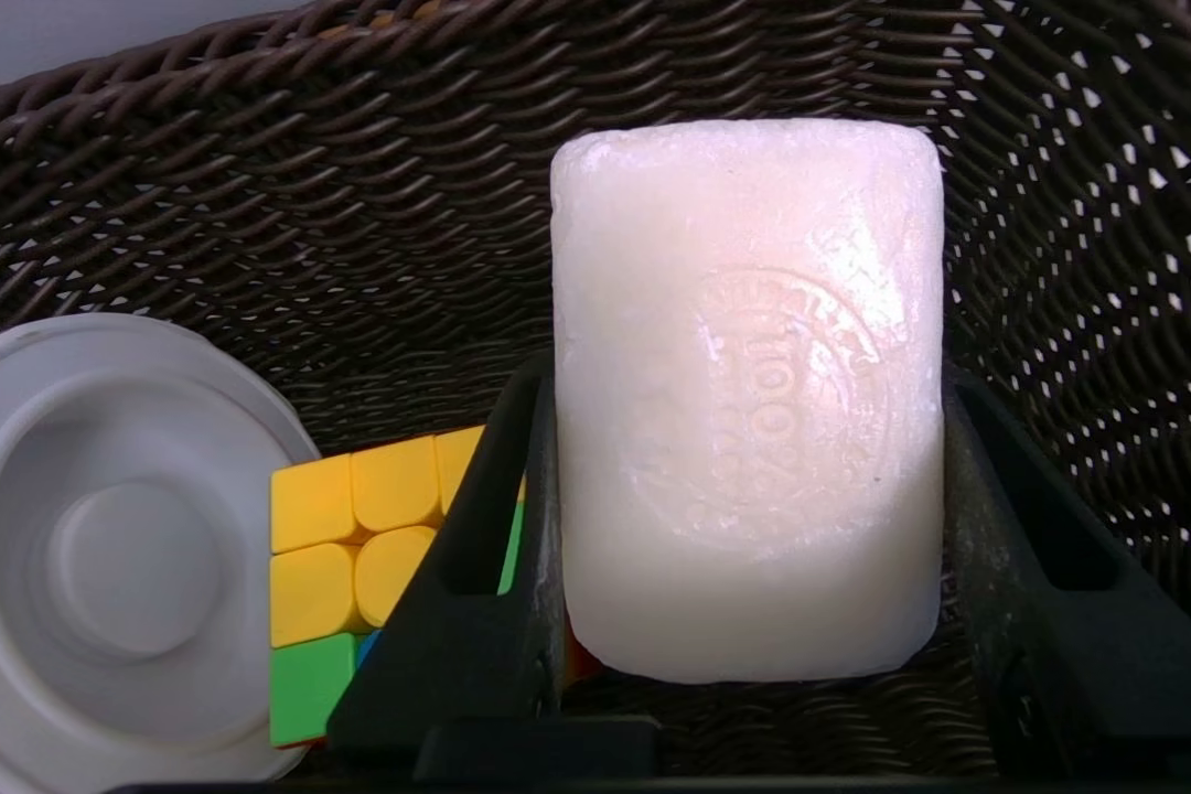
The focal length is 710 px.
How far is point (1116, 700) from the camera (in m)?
0.071
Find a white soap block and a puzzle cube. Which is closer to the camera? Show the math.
White soap block: pixel (743, 398), depth ≈ 10.9 cm
Puzzle cube: pixel (346, 550), depth ≈ 14.4 cm
Depths: 10.9 < 14.4
Answer: white soap block
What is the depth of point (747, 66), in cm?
16.4
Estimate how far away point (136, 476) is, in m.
0.152
